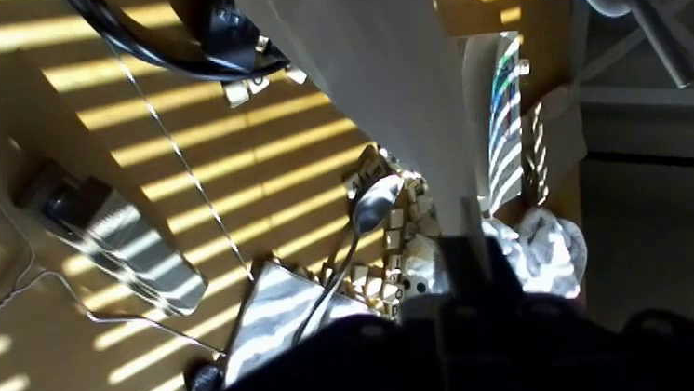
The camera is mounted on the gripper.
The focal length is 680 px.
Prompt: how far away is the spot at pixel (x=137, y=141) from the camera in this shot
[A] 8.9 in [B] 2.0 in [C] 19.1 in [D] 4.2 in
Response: [C]

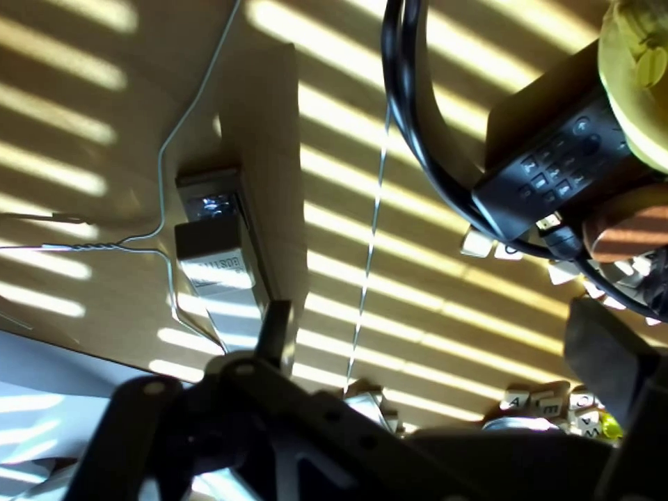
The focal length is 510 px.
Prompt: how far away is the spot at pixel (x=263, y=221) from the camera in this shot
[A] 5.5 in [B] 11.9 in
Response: [B]

